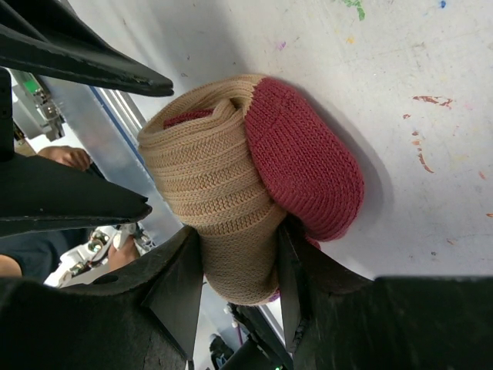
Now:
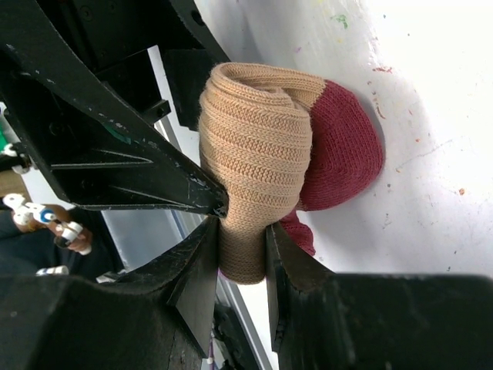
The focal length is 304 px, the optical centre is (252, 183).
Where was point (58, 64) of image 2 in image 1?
out of view
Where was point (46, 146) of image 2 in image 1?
out of view
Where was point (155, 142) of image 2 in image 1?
moved
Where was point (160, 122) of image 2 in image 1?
[129, 108]
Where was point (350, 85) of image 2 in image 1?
[373, 113]
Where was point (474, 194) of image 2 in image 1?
out of view
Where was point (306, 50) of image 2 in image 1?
[294, 48]
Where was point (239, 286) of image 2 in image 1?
hidden
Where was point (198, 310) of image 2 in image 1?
on the gripper
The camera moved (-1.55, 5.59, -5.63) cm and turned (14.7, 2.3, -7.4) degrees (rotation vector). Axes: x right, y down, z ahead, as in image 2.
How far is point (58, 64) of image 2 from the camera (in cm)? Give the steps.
Match in image 1: out of view, so can't triangulate
Depth: about 10.5 cm
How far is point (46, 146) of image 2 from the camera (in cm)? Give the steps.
Match in image 1: out of view, so can't triangulate
Depth: about 12.7 cm
